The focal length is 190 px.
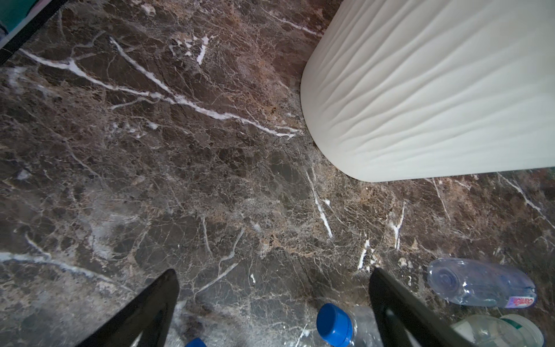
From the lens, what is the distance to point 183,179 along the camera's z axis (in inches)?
8.10

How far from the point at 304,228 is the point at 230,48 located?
0.24 m

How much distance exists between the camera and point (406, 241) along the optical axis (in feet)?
0.95

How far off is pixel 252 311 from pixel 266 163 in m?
0.15

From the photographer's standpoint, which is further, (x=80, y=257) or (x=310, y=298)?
(x=310, y=298)

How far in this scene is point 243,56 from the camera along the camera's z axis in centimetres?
25.9

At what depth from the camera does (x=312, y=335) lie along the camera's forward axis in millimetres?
219

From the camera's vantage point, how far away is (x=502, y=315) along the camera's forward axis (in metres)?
0.32

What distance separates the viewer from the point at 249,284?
20.7 centimetres

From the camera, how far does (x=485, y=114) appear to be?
4.65 inches

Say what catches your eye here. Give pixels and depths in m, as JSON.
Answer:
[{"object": "blue-capped bottle", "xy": [334, 324], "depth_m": 0.184}]

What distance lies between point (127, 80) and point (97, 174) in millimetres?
96

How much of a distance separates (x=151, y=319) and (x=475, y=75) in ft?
0.64

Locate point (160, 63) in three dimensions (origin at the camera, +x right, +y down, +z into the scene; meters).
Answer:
(-0.126, -0.111, 0.222)

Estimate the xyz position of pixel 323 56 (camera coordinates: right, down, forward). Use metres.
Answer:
(0.057, -0.114, 0.215)

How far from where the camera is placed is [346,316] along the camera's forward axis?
0.19m

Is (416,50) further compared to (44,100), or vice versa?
(44,100)
